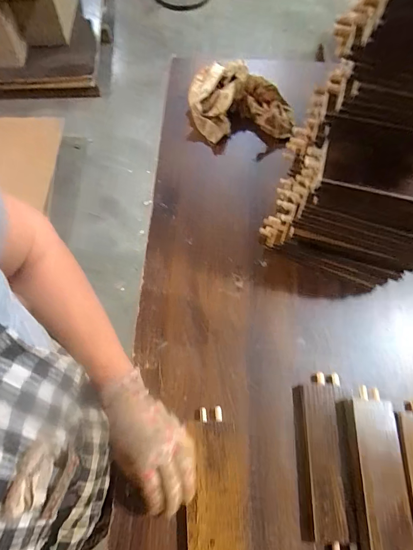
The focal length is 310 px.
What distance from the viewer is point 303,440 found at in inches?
15.20

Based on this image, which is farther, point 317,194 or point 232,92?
point 232,92

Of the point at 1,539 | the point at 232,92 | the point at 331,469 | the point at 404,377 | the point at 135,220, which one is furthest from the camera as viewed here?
the point at 135,220

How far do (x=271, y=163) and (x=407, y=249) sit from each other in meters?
0.282

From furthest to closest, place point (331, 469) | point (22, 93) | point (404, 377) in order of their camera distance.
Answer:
point (22, 93)
point (404, 377)
point (331, 469)

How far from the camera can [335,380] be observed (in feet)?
1.369

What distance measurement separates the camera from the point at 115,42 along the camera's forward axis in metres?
1.842

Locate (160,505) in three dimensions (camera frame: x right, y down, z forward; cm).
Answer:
(-5.2, 26.5, 32.7)

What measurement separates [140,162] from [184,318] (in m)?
1.384

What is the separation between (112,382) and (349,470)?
1.004 ft

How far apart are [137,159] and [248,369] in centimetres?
150.1

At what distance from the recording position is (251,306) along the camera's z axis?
18.57 inches

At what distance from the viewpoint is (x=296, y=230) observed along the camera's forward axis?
0.444m

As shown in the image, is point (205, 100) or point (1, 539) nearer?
point (1, 539)

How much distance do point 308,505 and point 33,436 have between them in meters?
0.333

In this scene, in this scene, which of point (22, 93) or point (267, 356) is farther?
point (22, 93)

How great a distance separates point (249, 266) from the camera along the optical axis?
1.636 ft

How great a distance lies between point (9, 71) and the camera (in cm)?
176.1

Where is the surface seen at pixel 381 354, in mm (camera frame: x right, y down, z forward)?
(249, 118, 439)

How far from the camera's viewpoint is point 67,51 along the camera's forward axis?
1900 mm

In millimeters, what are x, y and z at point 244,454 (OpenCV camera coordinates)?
(47, 229, 370)

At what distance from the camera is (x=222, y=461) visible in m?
0.364

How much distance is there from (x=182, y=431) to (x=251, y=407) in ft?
0.325
